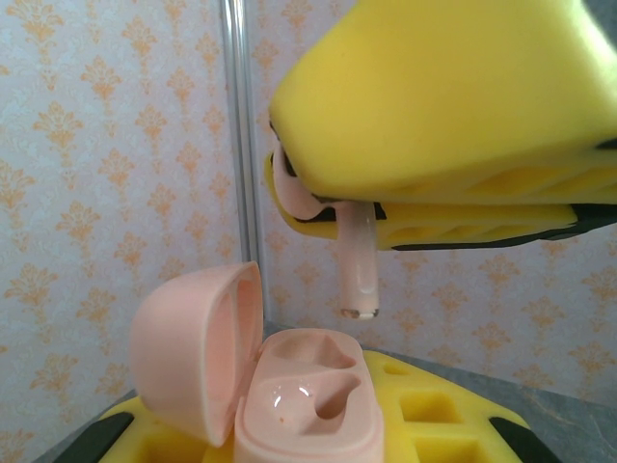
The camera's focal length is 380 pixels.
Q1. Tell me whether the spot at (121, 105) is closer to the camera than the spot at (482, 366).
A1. yes

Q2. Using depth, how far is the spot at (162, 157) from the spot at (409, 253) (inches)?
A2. 17.8

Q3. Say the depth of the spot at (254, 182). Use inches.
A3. 30.7

